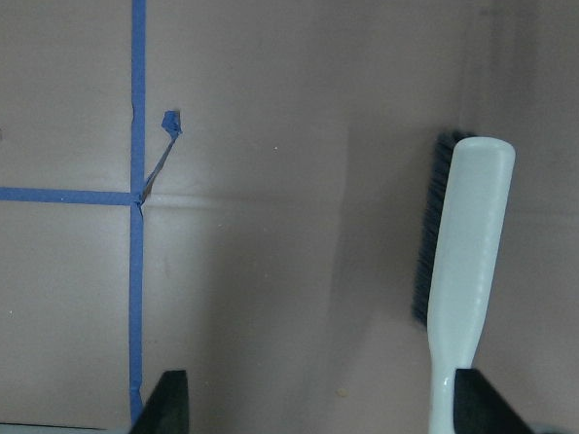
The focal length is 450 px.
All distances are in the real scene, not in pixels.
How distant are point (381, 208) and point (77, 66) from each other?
0.25m

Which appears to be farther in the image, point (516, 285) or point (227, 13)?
point (516, 285)

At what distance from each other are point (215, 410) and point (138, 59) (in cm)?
27.8

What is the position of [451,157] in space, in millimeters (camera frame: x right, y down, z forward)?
(120, -44, 334)

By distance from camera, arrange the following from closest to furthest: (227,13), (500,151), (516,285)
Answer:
1. (500,151)
2. (227,13)
3. (516,285)

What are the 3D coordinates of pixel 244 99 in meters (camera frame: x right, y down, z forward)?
(-0.033, -0.086, 0.331)

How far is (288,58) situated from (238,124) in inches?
2.32

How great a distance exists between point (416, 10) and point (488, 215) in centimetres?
15.5

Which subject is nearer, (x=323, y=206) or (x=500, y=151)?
(x=500, y=151)

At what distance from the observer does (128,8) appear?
1.057 feet

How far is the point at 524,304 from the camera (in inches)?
13.91

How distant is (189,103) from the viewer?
331 mm

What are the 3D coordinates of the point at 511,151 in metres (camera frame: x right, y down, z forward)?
(0.139, -0.041, 0.283)

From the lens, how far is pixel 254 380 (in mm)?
362

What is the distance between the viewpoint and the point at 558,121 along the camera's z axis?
334mm

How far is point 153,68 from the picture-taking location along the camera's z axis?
0.33m

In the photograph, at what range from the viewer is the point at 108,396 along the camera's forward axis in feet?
1.19

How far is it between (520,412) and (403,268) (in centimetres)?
15.7

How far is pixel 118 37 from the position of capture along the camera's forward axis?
325 mm

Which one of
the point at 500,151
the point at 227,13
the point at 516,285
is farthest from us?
the point at 516,285

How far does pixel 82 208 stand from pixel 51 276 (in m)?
0.06

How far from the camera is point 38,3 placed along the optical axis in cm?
32.1
